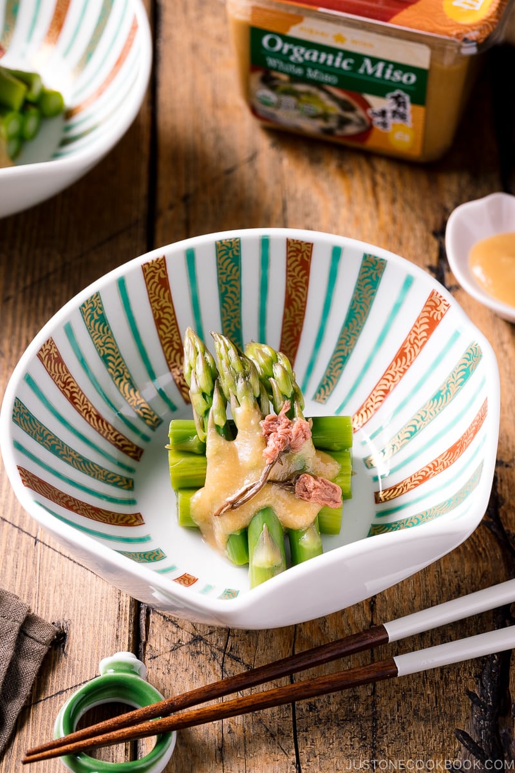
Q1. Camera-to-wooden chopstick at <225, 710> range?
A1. Around 37.9 cm

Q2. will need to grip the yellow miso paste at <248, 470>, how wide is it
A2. Around 4.7 cm

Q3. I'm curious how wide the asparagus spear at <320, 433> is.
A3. Around 1.0 cm

